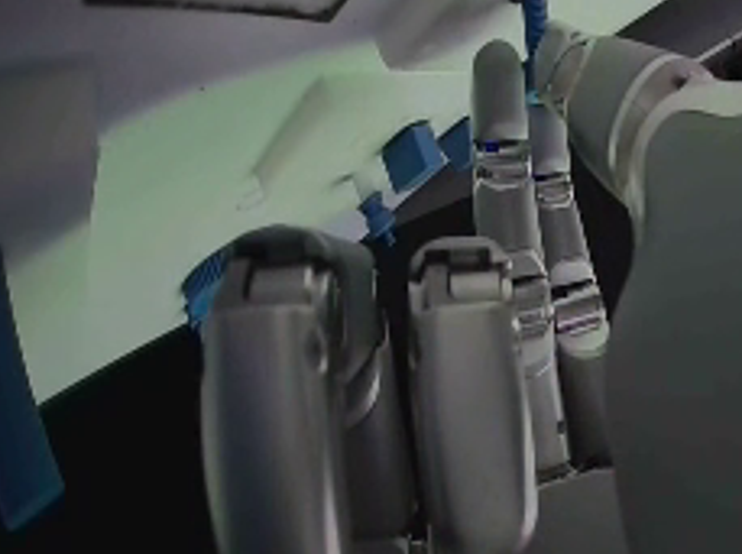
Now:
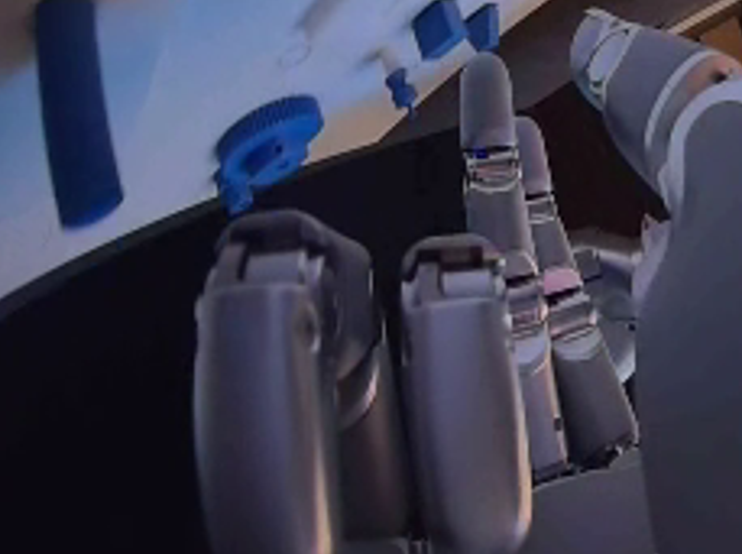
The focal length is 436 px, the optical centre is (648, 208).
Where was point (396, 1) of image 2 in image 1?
[359, 137]
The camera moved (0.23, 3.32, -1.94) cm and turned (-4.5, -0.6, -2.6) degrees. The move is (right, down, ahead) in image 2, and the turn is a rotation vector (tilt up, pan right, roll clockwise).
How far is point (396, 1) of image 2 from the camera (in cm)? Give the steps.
In image 1: (359, 137)
Lens distortion: too large to triangulate
Depth by eye ≈ 16.0 cm
